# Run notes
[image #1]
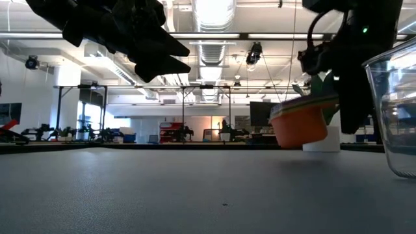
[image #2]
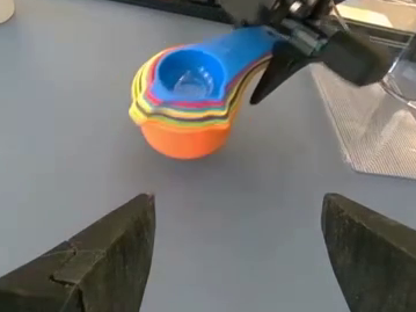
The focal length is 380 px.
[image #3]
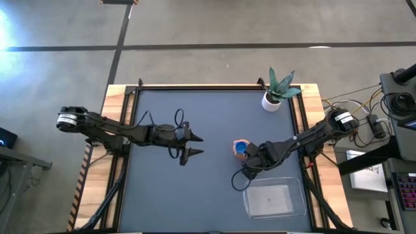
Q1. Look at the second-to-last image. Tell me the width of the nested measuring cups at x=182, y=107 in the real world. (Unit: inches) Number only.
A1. 3.0

